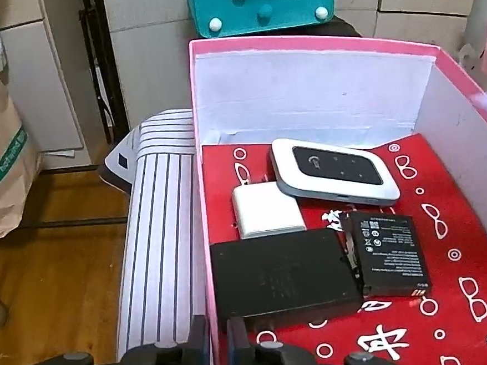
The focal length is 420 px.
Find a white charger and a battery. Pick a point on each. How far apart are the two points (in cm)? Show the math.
White charger: at (264, 217), depth ≈ 27.8 cm
Battery: at (389, 253), depth ≈ 25.8 cm
Gap across the image ≈ 8.6 cm
Depth gap = 27.8 - 25.8 = 2.0 cm
Distance = sqrt(gap across the image^2 + depth gap^2) = sqrt(8.6^2 + 2.0^2) = 8.8 cm
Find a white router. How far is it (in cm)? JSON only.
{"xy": [333, 170], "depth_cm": 30.0}
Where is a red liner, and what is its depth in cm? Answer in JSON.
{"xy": [475, 314], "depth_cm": 22.6}
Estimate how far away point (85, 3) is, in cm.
107.2
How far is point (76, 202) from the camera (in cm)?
124.9
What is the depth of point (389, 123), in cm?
33.9
